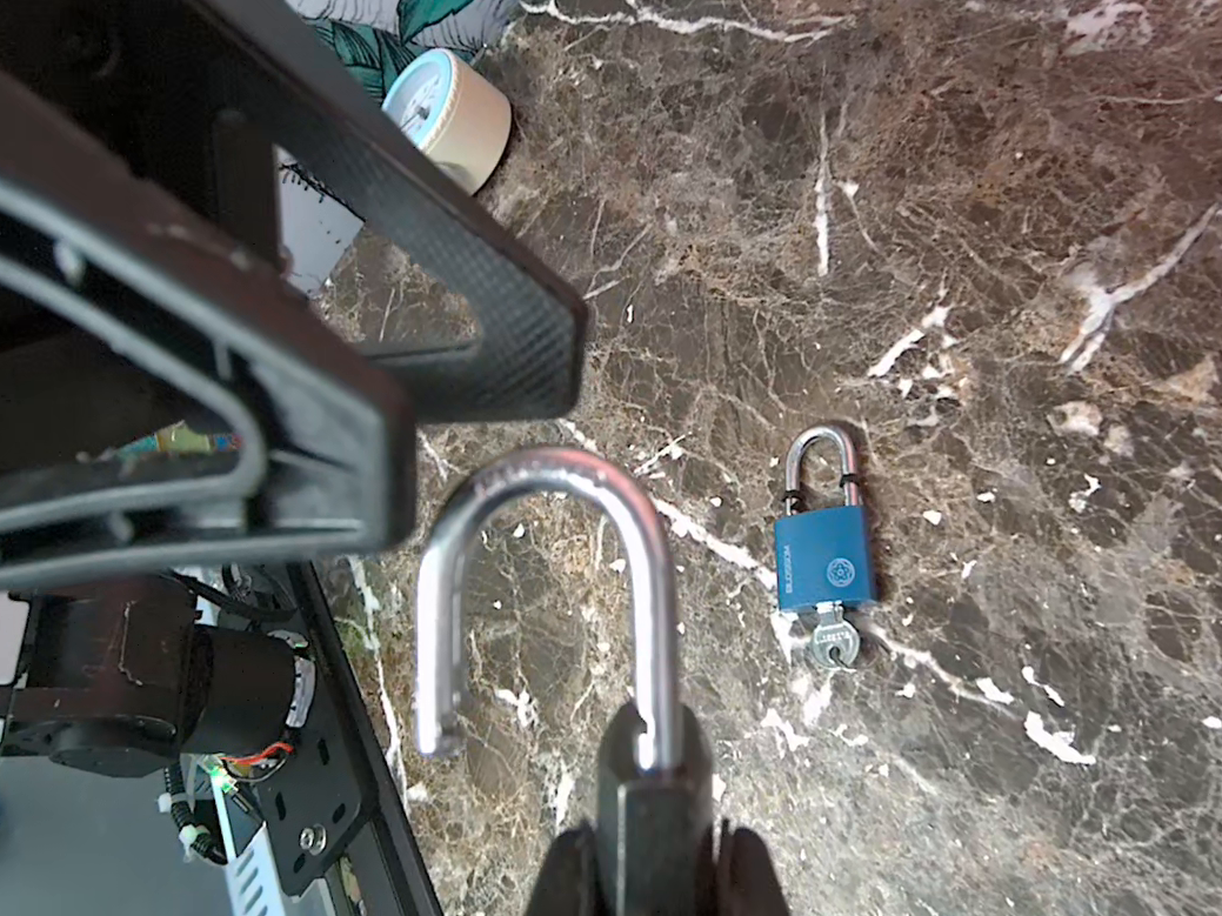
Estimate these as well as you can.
[request] Is the blue padlock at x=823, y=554 thinner than 8 cm across?
Options: No | Yes
[reply] Yes
[request] I need the silver shackle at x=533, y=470 at the blue padlock. Do I move it left or right in the picture?
Options: right | left
[reply] right
[request] depth check: moving the blue padlock to the silver shackle, does it go closer to the camera or farther from it?
Options: closer | farther
[reply] closer
